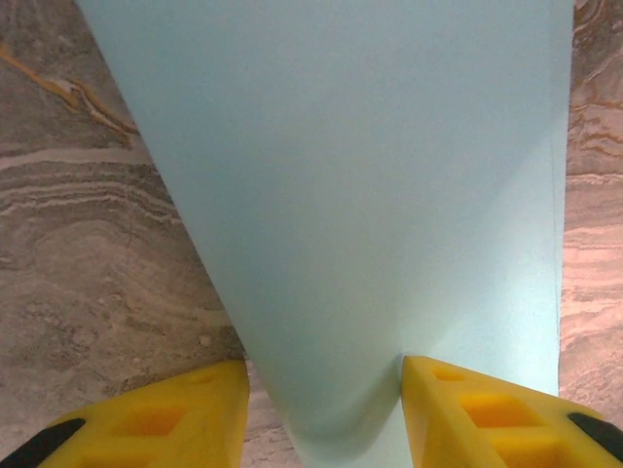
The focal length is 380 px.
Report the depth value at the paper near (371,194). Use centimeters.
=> 8.2 cm
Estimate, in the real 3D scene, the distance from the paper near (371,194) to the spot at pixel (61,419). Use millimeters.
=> 71 mm
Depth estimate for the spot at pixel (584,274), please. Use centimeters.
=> 11.9 cm
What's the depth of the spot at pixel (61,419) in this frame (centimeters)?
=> 6.5 cm
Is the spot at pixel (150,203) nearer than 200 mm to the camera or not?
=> Yes
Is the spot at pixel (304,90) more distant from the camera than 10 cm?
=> No
